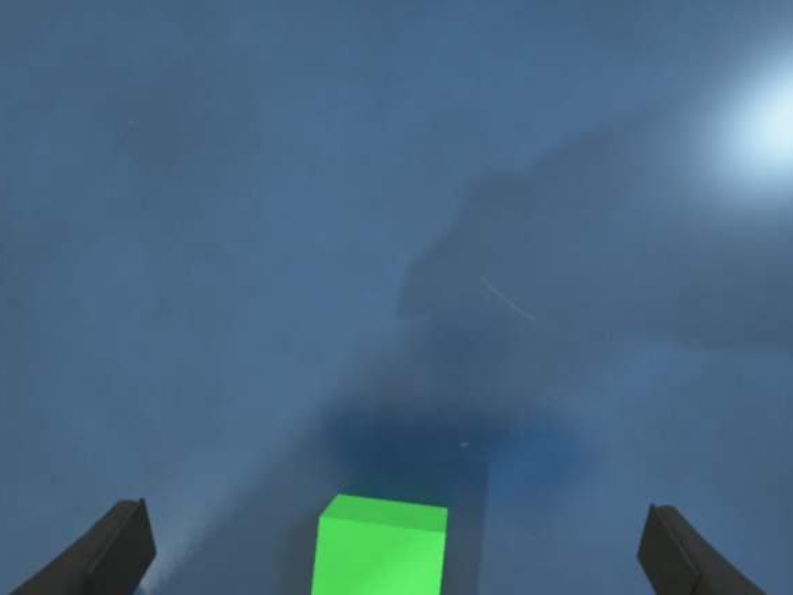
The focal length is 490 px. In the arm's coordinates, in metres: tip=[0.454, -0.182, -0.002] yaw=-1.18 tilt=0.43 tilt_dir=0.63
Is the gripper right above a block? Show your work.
Block: pixel (376, 581)
Where the gripper would land: (425, 454)
Offset right in the picture ≈ -0.012 m
Offset up in the picture ≈ -0.033 m
Picture right, in the arm's axes = (cos(yaw), sin(yaw)) = (cos(-1.18), sin(-1.18)) = (0.381, -0.925)
Picture up, in the arm's axes = (-sin(yaw), cos(yaw)) = (0.925, 0.381)
Move = offset right × picture right + offset up × picture up = -0.012 × (0.381, -0.925) + (-0.033) × (0.925, 0.381) = (-0.035, -0.001) m
Goal = tip + move = (0.454, -0.182) + (-0.035, -0.001) = (0.419, -0.183) m
Distance to move = √((-0.035)² + (-0.001)²) = 0.035 m
Lined up (within 0.02 m)? 0.035 ≥ 0.02, so no
